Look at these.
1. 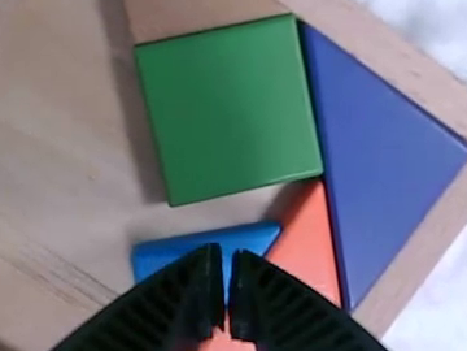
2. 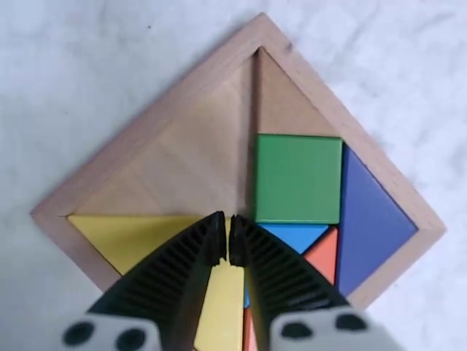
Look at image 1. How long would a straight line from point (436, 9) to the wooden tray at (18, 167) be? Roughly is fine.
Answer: Roughly 100 millimeters.
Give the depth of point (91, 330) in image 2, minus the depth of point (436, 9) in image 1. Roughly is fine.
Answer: -59 millimeters.
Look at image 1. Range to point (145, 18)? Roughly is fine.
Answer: Roughly 125 millimeters.
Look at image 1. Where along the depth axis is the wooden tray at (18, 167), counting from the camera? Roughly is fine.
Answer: Roughly 132 millimeters.
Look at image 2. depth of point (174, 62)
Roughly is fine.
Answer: Roughly 134 millimeters.
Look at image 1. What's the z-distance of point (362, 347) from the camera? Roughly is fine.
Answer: Roughly 94 millimeters.
